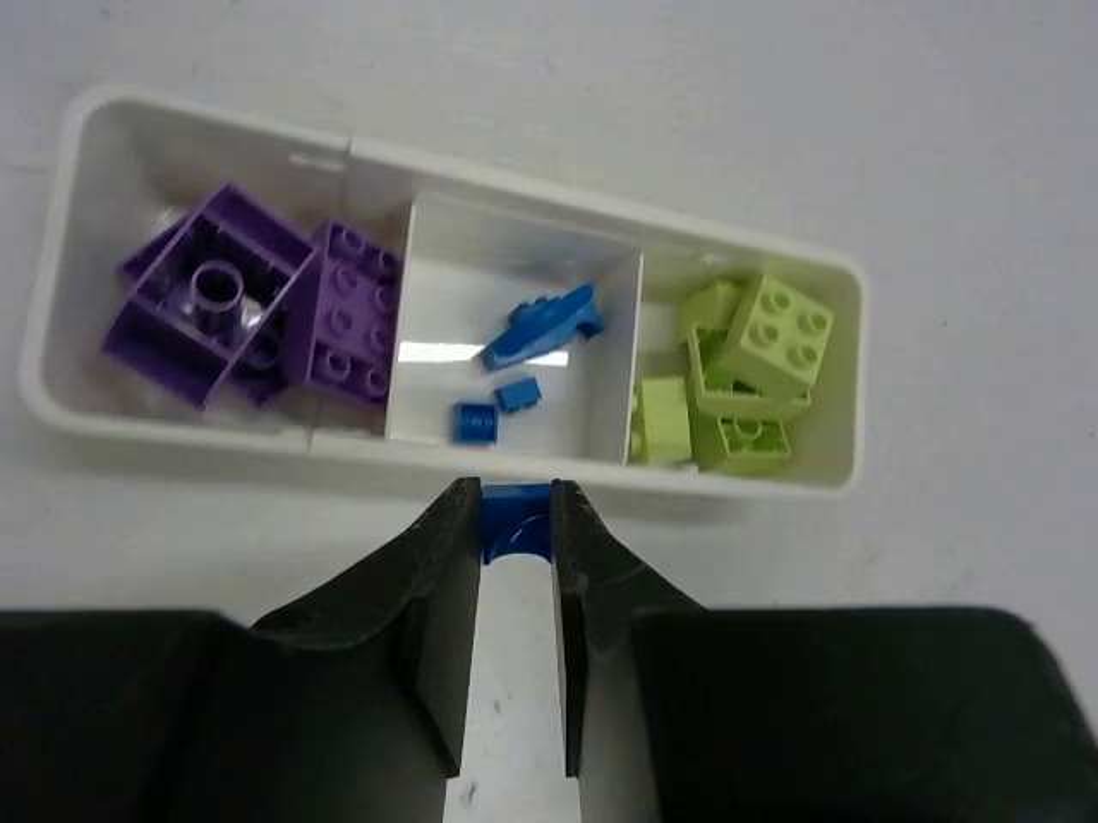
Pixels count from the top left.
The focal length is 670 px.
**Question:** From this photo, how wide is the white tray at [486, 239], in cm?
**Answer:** 10 centimeters

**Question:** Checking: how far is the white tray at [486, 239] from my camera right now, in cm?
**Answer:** 26 centimeters

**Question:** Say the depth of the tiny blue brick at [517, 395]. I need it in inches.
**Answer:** 11 inches

